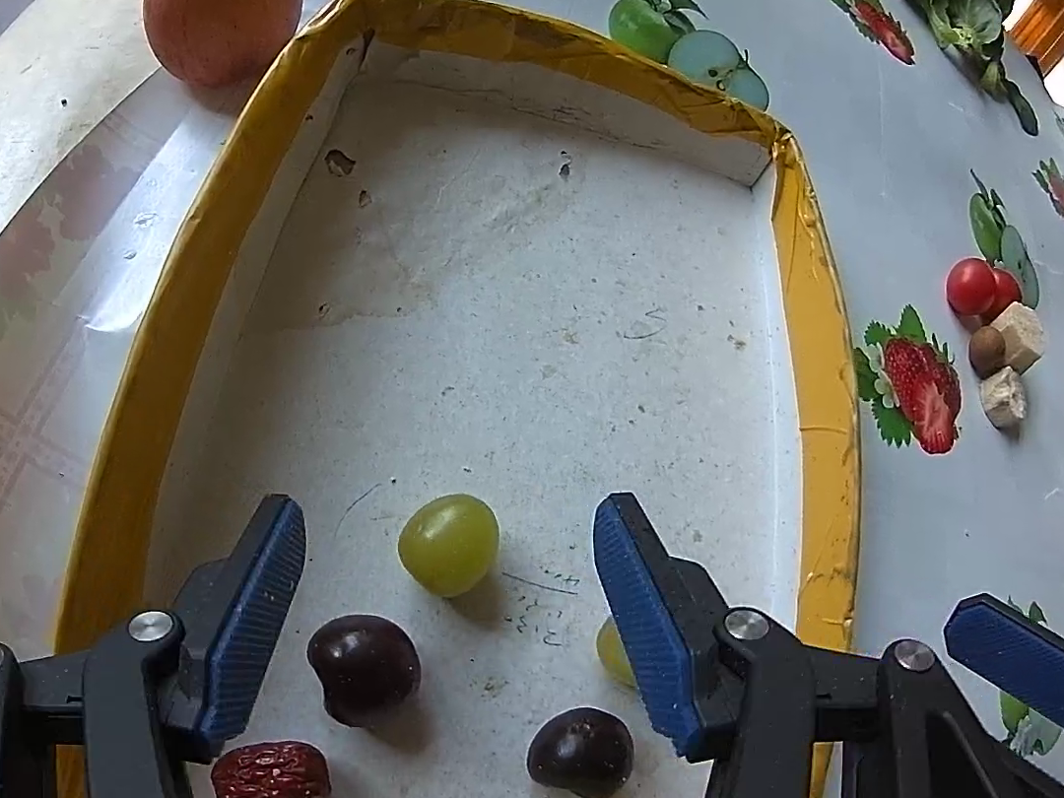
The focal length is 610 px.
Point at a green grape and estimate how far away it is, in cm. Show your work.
Position in the image: (449, 546)
Opposite edges: (415, 581), (489, 507)
Apparent span = √((489 − 415)² + (581 − 507)²) = 105 px
Physical span ≈ 2.6 cm
Distance from the camera = focal length × physical span ÷ apparent span = 610 × 2.6 ÷ 105 = 15.1 cm
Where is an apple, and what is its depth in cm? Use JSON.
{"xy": [223, 1], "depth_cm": 19.0}
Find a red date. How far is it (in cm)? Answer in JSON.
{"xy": [272, 779], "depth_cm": 11.2}
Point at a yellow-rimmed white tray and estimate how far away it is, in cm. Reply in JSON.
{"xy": [154, 334], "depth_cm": 12.8}
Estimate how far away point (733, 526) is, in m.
0.17
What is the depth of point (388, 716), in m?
0.13
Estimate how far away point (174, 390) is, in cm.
14.1
